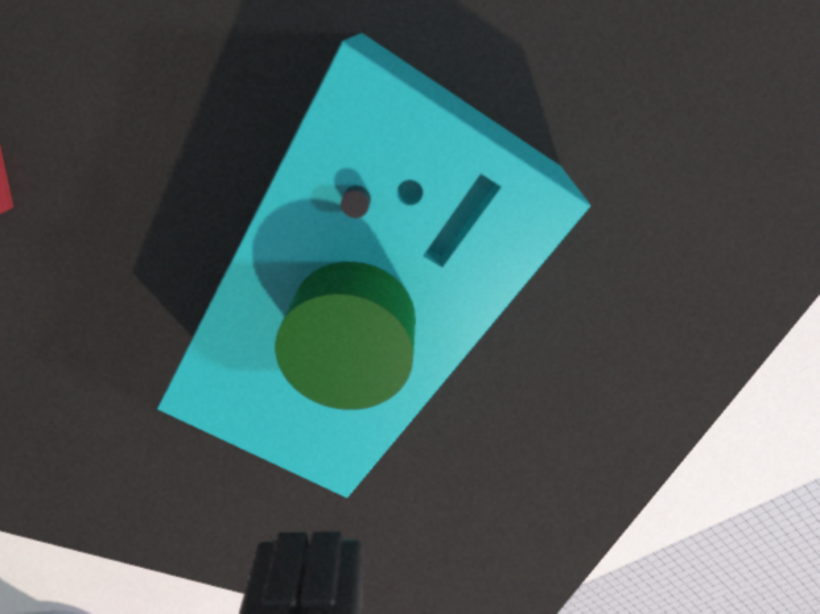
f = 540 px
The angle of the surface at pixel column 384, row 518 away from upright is 90°.
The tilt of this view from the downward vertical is 30°.
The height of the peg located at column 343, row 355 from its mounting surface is 2.6 centimeters.
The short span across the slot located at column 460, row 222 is 0.9 centimeters.
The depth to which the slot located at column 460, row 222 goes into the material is 1.0 centimeters.
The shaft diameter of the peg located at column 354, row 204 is 1.0 centimeters.
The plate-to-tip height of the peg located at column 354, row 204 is 0.6 centimeters.
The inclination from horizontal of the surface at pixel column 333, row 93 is 0°.
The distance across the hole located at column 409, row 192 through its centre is 0.9 centimeters.
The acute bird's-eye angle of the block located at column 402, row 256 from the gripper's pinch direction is 58°.
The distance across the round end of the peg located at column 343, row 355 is 4.9 centimeters.
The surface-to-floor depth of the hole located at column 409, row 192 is 0.7 centimeters.
